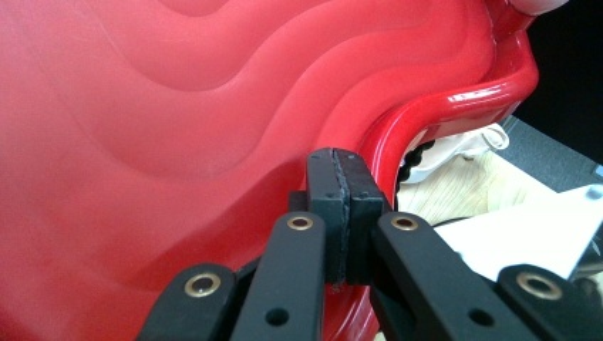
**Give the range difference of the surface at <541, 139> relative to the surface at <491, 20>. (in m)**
Roughly 1.277 meters.

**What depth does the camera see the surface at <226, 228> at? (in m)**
I'd estimate 0.116 meters.

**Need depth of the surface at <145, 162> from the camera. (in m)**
I'd say 0.103 meters.

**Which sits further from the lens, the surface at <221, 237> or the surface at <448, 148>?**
The surface at <448, 148> is more distant.

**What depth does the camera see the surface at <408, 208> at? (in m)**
I'd say 0.475 meters.

